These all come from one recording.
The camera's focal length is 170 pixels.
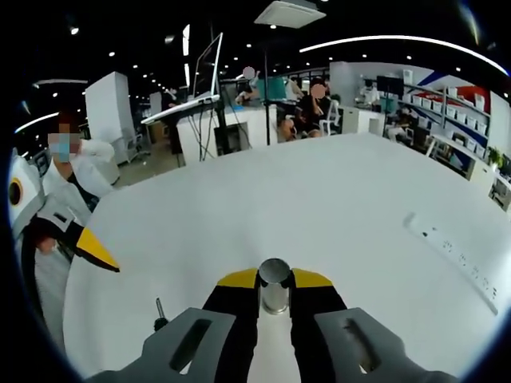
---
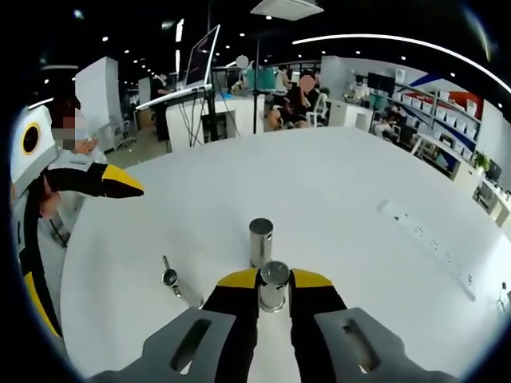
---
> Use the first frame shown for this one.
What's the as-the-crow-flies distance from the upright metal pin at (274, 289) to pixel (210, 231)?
0.145 m
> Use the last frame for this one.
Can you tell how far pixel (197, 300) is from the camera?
0.122 m
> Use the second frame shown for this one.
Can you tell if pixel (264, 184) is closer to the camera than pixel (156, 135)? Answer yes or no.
yes
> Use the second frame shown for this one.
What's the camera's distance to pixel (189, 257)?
0.174 m
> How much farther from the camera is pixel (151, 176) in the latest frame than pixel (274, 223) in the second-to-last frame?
0.094 m
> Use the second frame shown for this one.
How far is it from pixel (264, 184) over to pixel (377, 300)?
0.251 m
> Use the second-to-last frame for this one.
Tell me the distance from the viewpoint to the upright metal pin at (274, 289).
0.097 m
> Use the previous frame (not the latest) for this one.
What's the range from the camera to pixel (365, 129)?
2.666 m
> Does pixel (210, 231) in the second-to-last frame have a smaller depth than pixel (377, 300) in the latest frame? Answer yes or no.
no
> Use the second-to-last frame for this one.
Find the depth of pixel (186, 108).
0.431 m
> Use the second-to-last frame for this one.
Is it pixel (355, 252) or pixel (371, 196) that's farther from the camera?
pixel (371, 196)
